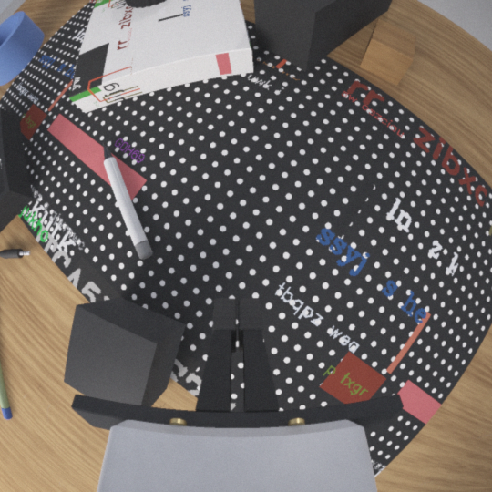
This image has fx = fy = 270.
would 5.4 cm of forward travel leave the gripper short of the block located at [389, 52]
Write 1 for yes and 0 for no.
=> 1
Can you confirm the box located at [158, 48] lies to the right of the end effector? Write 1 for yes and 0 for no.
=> 0
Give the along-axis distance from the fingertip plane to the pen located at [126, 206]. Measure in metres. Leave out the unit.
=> 0.075
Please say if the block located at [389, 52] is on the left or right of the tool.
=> right
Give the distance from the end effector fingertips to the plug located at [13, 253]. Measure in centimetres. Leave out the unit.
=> 20.7
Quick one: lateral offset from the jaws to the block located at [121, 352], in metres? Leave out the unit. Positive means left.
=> 0.058
